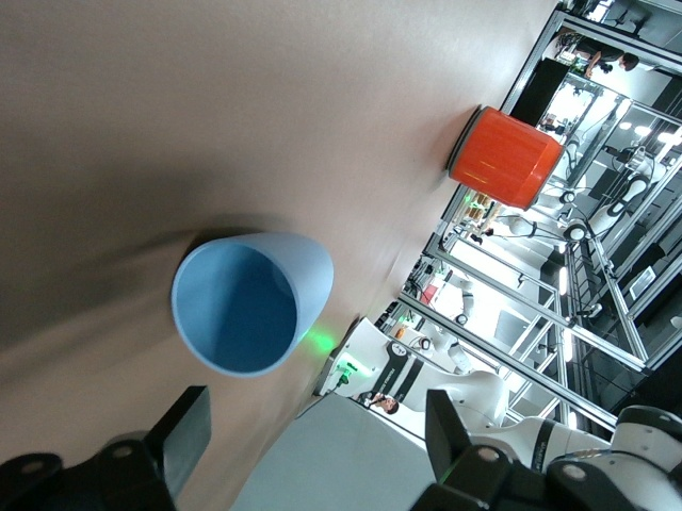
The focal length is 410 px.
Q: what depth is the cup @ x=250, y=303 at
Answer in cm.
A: 28.9 centimeters.
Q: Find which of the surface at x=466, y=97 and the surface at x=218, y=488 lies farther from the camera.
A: the surface at x=466, y=97
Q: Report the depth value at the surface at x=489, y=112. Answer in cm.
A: Around 89.5 centimeters.
